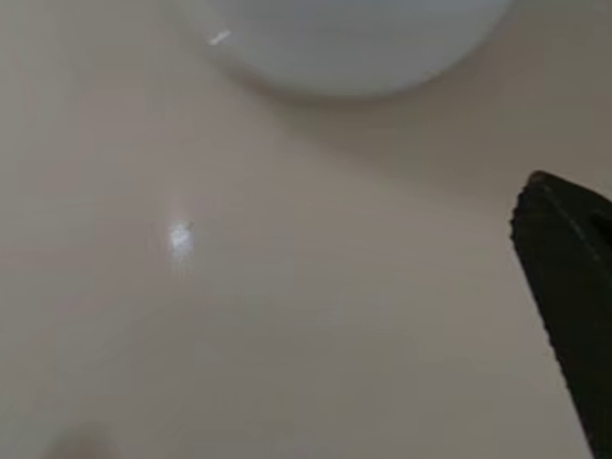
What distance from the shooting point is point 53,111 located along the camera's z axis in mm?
202

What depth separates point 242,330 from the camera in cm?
17.8

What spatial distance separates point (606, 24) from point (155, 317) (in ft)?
0.360

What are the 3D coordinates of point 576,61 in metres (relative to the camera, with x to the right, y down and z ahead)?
(0.051, -0.033, 0.215)

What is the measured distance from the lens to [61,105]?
0.203 m

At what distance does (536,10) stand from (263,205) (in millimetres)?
73

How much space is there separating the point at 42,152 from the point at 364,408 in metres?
0.079

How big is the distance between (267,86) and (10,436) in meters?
0.087

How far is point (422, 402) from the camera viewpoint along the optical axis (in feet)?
0.570

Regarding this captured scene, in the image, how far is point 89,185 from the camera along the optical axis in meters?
0.193

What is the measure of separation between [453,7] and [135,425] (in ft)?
0.287

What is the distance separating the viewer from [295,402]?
6.78 inches

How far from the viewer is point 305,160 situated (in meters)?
0.198

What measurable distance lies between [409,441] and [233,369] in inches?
1.21

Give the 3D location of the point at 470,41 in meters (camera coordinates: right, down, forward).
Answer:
(0.030, -0.036, 0.206)

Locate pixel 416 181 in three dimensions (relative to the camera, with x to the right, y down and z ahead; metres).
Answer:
(0.019, -0.009, 0.197)

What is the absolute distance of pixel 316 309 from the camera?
0.182 meters

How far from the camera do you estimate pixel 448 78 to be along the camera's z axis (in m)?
0.211
